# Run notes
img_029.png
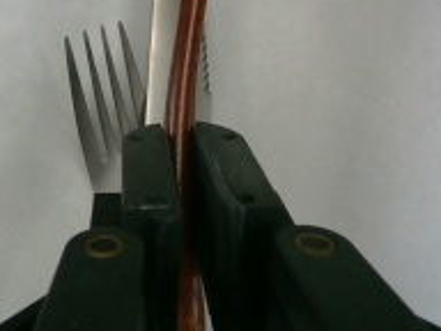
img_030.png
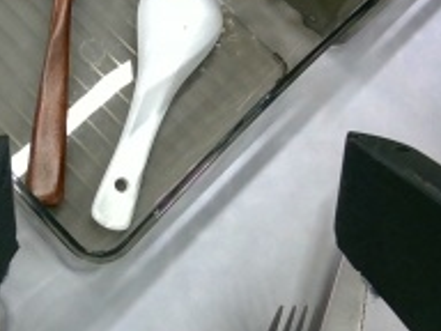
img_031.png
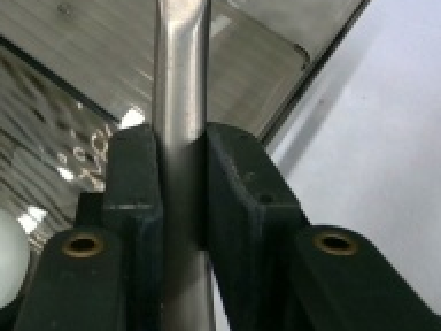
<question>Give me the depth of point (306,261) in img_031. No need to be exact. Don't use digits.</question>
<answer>Seven centimetres</answer>
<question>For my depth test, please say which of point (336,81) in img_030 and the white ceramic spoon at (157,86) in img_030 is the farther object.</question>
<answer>Point (336,81) in img_030</answer>
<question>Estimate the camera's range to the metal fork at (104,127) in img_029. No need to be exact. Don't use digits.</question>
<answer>Sixteen centimetres</answer>
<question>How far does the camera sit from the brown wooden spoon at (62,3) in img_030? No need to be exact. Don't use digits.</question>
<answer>Twenty-two centimetres</answer>
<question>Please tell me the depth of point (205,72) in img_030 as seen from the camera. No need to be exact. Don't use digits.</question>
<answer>Twenty-five centimetres</answer>
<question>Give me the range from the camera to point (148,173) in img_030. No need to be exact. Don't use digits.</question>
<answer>Twenty-three centimetres</answer>
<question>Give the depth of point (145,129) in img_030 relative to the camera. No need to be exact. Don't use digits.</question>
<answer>Twenty-two centimetres</answer>
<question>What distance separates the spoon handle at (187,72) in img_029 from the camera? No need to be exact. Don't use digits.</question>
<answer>Nine centimetres</answer>
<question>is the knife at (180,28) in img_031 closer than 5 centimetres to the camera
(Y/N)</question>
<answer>N</answer>
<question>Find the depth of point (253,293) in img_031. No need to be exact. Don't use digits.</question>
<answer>Seven centimetres</answer>
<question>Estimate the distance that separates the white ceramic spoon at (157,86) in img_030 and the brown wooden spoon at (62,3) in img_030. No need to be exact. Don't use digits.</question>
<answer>Six centimetres</answer>
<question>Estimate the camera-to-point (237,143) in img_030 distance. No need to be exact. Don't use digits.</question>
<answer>Twenty-five centimetres</answer>
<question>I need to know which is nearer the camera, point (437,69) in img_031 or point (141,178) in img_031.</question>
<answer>Point (141,178) in img_031</answer>
